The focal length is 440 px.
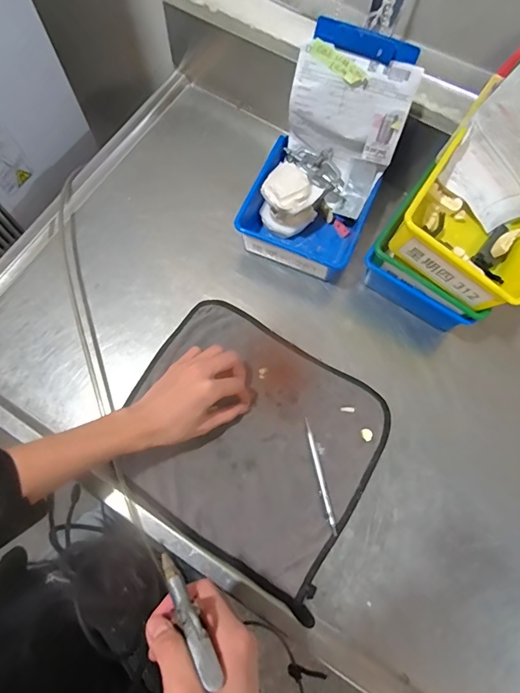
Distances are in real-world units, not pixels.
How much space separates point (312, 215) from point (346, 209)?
1.84 inches

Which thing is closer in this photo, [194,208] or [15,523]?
[15,523]

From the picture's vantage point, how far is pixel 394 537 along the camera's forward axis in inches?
20.21

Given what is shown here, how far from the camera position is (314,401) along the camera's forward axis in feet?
1.808

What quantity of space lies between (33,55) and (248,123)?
314mm

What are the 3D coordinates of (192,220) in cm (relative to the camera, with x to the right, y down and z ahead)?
(-10.0, -18.6, 63.8)

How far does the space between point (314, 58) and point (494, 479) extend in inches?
21.83

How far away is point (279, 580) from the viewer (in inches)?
19.35

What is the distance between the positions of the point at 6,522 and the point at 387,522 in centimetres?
41.0

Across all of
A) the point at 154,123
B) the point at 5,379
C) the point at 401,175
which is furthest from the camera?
the point at 154,123

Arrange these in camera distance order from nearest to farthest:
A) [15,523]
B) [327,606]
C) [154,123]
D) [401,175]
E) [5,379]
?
[15,523] → [327,606] → [5,379] → [401,175] → [154,123]

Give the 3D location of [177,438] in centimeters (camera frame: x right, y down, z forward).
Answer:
(-9.0, 10.0, 47.5)

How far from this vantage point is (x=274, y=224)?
60.4 centimetres

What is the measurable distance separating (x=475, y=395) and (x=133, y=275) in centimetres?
48.2

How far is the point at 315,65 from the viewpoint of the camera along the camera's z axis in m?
0.521

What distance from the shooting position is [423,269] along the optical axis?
503 millimetres

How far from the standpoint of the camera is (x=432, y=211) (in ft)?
1.755

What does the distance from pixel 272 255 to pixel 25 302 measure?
1.125 feet

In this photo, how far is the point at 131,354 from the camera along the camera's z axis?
570 mm

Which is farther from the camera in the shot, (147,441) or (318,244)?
(318,244)

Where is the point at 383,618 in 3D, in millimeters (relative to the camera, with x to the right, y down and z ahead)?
(136, 300, 484)

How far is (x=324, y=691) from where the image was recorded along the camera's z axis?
4.141 feet
